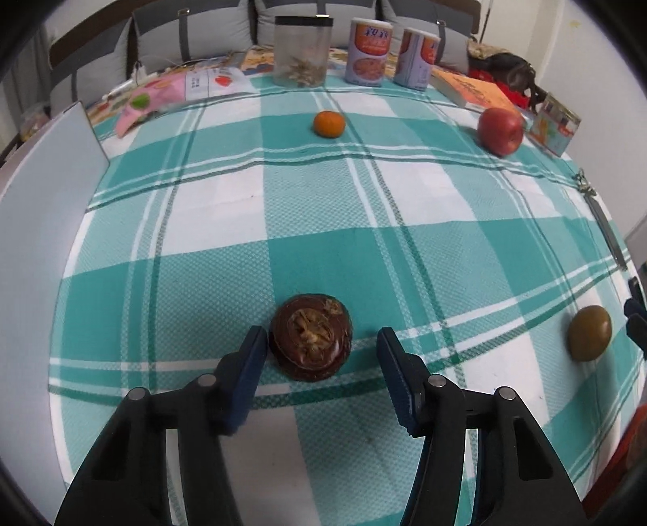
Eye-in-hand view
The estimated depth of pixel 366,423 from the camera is 11 cm.
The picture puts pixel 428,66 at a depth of 29 cm.
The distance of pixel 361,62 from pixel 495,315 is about 38 cm.
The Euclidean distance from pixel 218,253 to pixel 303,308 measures 7 cm.
